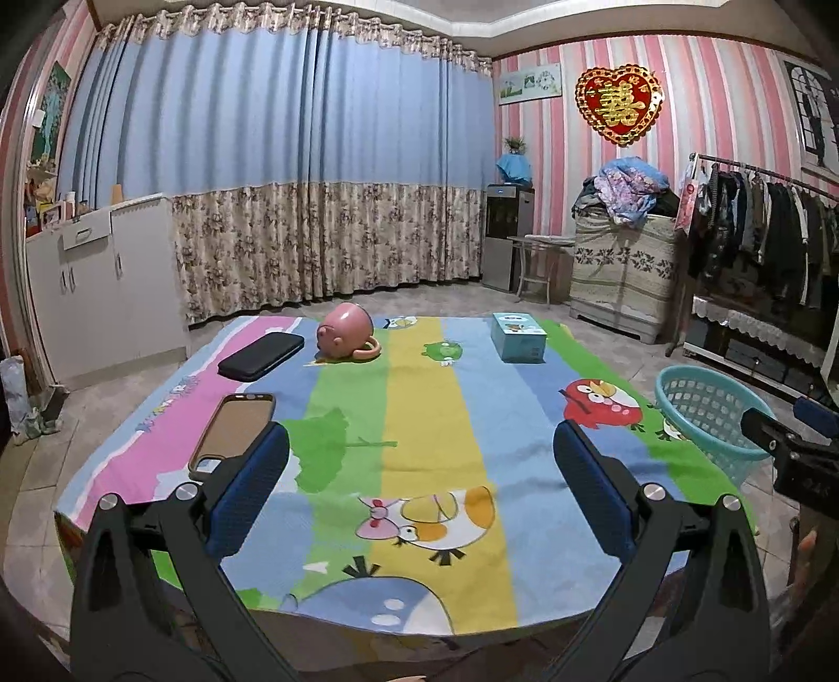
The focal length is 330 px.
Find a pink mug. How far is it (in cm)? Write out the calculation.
Location: (346, 339)
Endpoints: (316, 332), (374, 332)
Size in pixels = 374 − 316 = 58 px
Actual size ≈ 9.1 cm
Depth = focal length × actual size ÷ size in pixels = 330 × 9.1 ÷ 58 = 51.8 cm
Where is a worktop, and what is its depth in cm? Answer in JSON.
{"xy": [436, 420], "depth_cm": 35.4}
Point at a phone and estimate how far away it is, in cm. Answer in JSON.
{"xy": [236, 433], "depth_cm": 30.2}
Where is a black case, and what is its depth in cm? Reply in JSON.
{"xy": [261, 355], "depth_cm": 46.4}
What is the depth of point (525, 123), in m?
2.629
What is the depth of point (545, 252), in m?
2.703
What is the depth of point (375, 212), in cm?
257.7
